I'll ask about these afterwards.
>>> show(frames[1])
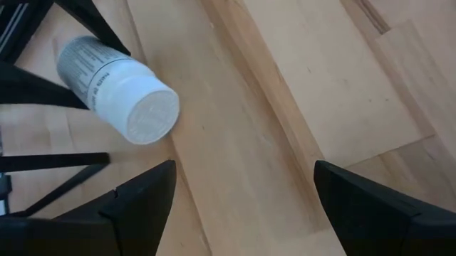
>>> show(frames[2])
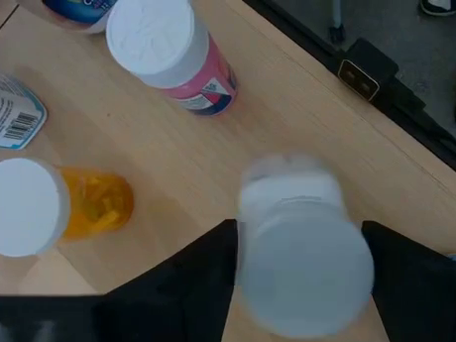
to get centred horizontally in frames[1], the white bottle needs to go right.
